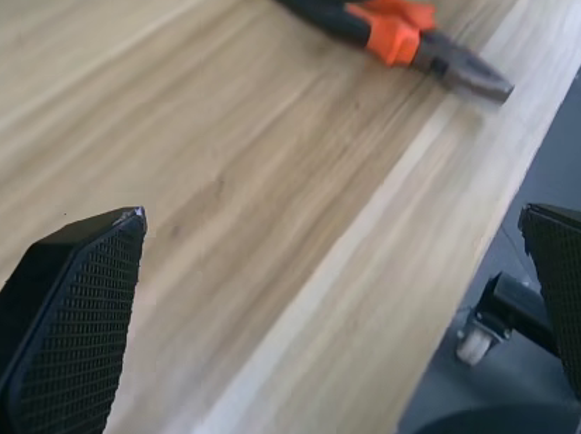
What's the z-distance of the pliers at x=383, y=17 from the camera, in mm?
284
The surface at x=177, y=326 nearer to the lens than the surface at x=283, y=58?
yes
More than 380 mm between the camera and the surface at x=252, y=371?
no
